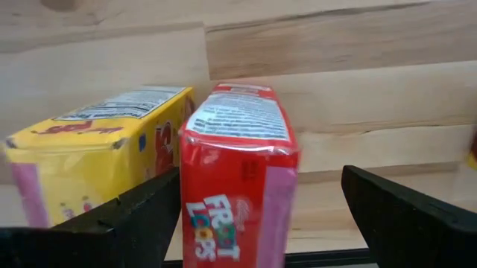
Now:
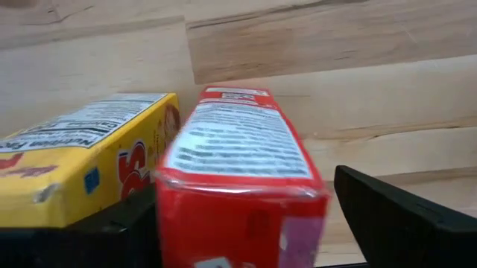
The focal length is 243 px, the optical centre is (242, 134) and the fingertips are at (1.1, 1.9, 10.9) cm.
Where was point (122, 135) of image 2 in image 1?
[159, 113]
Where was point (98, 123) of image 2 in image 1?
[138, 104]
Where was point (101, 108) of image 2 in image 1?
[136, 95]
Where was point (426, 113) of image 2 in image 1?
[412, 112]
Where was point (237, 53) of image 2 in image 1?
[247, 54]
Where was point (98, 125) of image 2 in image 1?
[139, 105]
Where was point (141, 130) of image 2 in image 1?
[170, 113]
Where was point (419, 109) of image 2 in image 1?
[406, 109]
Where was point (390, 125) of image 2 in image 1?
[379, 122]
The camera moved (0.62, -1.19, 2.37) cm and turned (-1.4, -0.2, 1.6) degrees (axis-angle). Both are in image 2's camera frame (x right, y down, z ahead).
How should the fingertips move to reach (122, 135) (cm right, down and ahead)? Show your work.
In image 1: (159, 113)
Lens distortion: small
With the camera's turn undone = (159, 113) rotated by (1.4, 0.2, -1.6) degrees = (159, 109)
Shift in x = 159 - 122 = 37 px
Pixels from centre = 159 - 242 = -83 px
Depth = (focal length * move right - pixels from centre * move ahead) / shift = (243 * 0.62 - (-83) * 2.37) / 37 = (150.66 - (-196.71)) / 37 = 347.37 / 37 = 9.4 cm
Right of the camera = (x - centre x) * depth / focal length = (122 - 242) * 9.4 / 243 = -4.6 cm
Down from the camera = (y - centre y) * depth / focal length = (135 - 134) * 9.4 / 243 = 0.0 cm
Offset = (right, down, depth) - fingertips = (-4.6, 0.0, 9.4) - (1.1, 1.9, 10.9) = (-5.7, -1.9, -1.5) cm
Is that point where the fingertips would close? no
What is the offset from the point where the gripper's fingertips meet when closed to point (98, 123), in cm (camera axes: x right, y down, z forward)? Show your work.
In image 1: (138, 104)
Lens distortion: small
With the camera's turn undone = (138, 104) rotated by (1.4, 0.2, -1.6) degrees = (138, 101)
Shift in x = 138 - 98 = 40 px
Pixels from centre = 138 - 242 = -104 px
Depth = (focal length * move right - pixels from centre * move ahead) / shift = (243 * 0.62 - (-104) * 2.37) / 40 = (150.66 - (-246.48)) / 40 = 397.14 / 40 = 9.9 cm
Right of the camera = (x - centre x) * depth / focal length = (98 - 242) * 9.9 / 243 = -5.9 cm
Down from the camera = (y - centre y) * depth / focal length = (123 - 134) * 9.9 / 243 = -0.4 cm
Offset = (right, down, depth) - fingertips = (-5.9, -0.4, 9.9) - (1.1, 1.9, 10.9) = (-7.0, -2.3, -1.0) cm
Is that point where the fingertips would close? no
